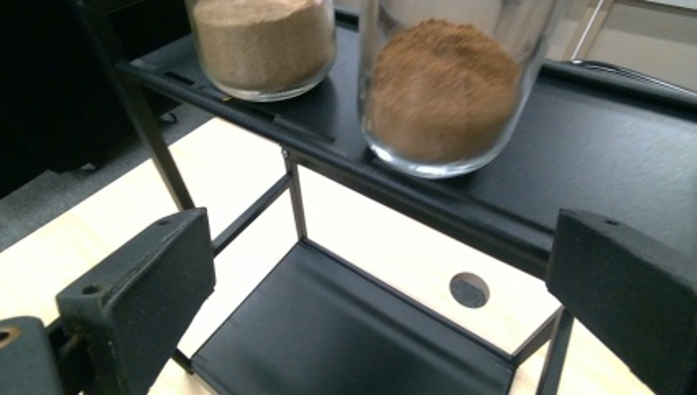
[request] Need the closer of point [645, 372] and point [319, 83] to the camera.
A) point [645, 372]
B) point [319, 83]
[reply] A)
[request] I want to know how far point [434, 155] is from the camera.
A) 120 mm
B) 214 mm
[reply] A)
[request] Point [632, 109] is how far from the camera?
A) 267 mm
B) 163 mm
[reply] B)
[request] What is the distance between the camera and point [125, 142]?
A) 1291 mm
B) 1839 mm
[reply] A)
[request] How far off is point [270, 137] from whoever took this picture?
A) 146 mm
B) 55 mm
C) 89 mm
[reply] A)
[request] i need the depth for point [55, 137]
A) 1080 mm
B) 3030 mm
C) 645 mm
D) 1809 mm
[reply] A)
